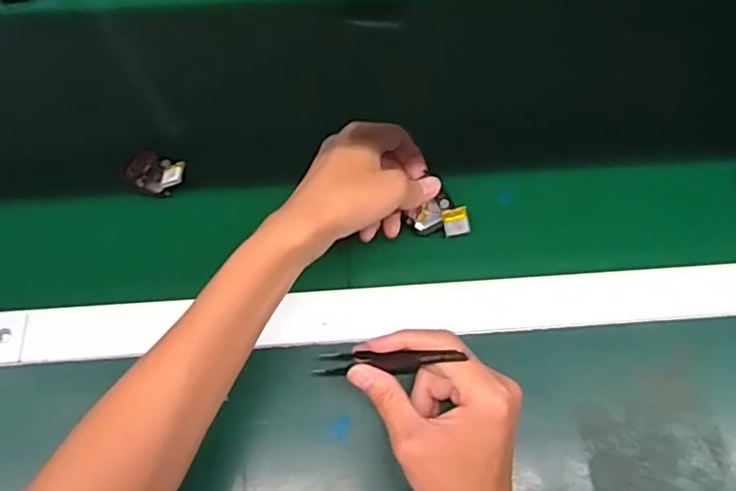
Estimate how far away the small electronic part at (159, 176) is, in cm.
49.3
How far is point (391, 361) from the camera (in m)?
0.381
